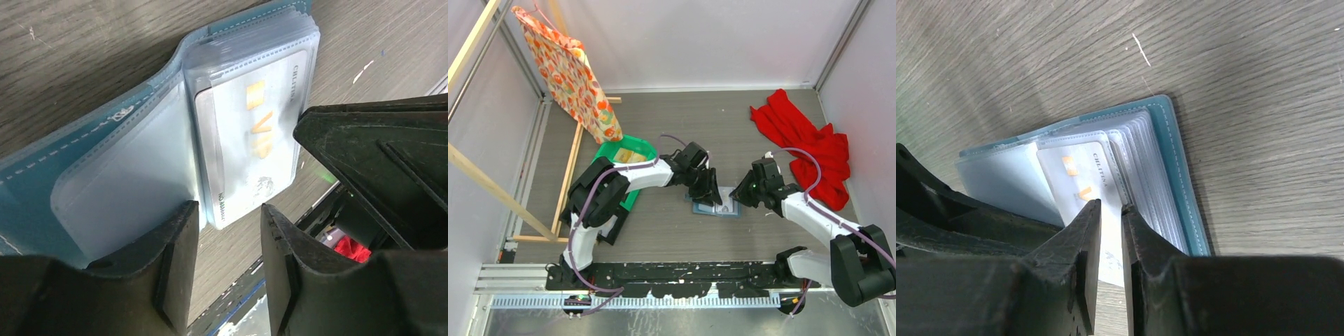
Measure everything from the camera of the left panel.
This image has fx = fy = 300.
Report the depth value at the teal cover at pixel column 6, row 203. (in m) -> 0.096 m
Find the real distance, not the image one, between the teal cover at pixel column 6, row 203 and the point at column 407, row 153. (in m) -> 0.147 m
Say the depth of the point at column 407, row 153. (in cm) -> 12.1 cm
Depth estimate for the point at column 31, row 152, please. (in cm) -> 9.5 cm
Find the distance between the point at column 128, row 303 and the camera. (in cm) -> 5.3 cm
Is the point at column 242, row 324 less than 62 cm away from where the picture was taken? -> Yes
